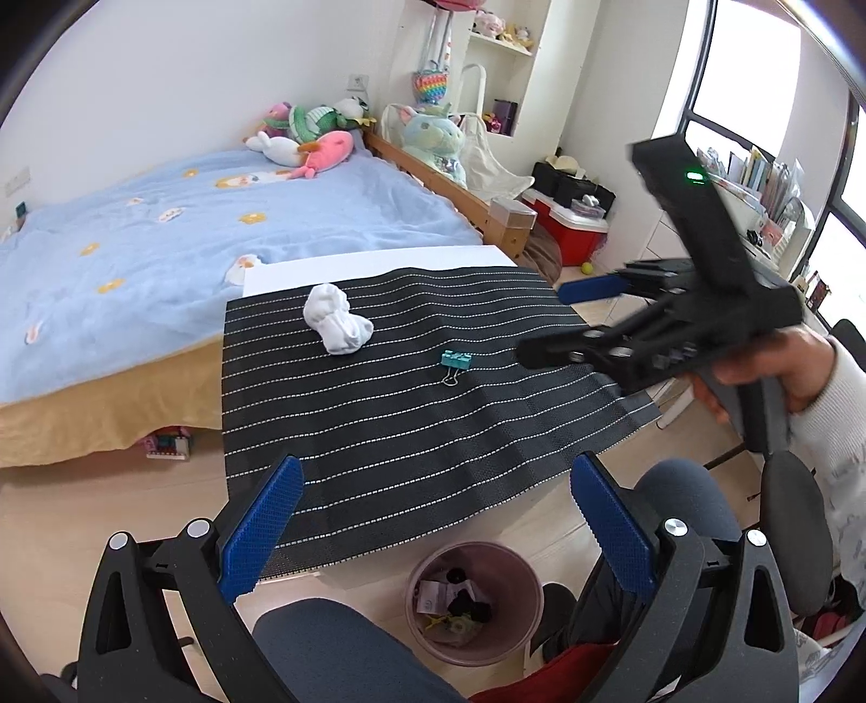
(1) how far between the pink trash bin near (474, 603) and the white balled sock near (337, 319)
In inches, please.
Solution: 22.4in
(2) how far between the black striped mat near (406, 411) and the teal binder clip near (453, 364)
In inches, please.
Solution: 2.6in
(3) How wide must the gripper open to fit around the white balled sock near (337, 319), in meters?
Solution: 0.039m
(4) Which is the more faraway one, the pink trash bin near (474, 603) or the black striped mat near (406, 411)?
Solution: the pink trash bin
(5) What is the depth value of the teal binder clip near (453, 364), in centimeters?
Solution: 30.3cm
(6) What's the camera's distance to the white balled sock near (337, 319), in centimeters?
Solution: 28.6cm
